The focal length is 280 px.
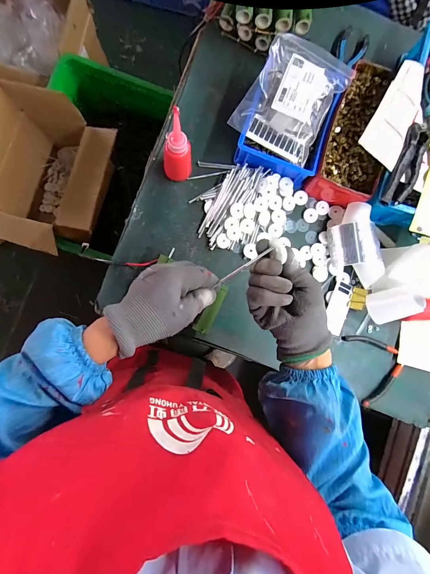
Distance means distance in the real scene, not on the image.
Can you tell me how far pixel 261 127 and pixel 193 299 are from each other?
35.6 cm

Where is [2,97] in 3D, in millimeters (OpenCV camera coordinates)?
(-562, -501, 752)

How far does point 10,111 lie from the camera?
78.6cm

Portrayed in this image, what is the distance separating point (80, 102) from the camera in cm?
100.6

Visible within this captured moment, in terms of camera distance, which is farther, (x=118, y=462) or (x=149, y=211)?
(x=149, y=211)

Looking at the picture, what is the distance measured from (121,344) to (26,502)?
5.41 inches

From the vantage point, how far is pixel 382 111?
482mm

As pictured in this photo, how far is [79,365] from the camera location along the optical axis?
26.6cm

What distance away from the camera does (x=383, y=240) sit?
57.0cm

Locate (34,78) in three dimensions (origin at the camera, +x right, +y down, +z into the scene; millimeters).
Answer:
(-647, -746, 1020)

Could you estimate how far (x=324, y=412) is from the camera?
301 millimetres

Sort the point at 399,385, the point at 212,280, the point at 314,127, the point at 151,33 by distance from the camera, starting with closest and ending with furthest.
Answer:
1. the point at 212,280
2. the point at 314,127
3. the point at 399,385
4. the point at 151,33

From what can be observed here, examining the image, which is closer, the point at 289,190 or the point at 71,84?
the point at 289,190

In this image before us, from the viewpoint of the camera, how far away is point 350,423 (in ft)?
1.039

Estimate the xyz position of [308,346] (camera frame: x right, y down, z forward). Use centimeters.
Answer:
(10.8, 6.9, 33.0)

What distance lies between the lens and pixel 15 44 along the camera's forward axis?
103.8cm

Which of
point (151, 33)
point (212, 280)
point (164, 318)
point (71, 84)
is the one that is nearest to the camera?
point (164, 318)

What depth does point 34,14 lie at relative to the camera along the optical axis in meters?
0.970

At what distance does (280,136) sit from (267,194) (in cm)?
9.8

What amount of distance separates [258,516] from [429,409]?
0.555 metres

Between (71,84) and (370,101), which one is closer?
(370,101)

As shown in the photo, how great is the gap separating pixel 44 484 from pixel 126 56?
5.742 ft

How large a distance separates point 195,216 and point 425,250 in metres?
0.413
